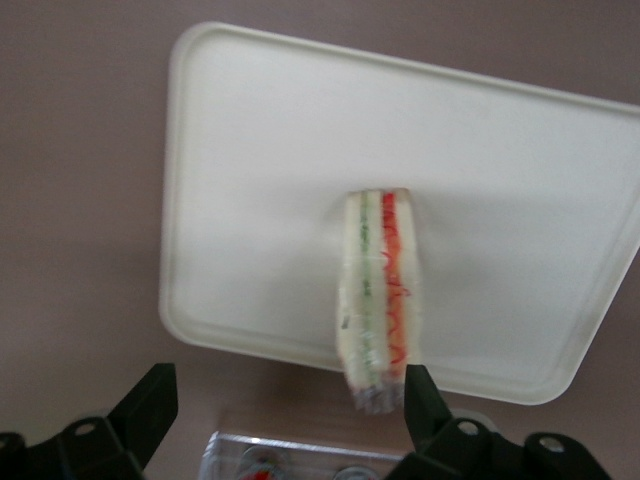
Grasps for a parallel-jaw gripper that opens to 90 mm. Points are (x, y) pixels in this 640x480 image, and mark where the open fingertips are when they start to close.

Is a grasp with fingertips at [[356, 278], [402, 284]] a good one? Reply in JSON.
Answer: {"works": false, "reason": "too_narrow"}

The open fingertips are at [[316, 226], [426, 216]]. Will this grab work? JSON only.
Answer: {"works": false, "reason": "slips"}

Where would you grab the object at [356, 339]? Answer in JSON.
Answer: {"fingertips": [[324, 300], [431, 302]]}

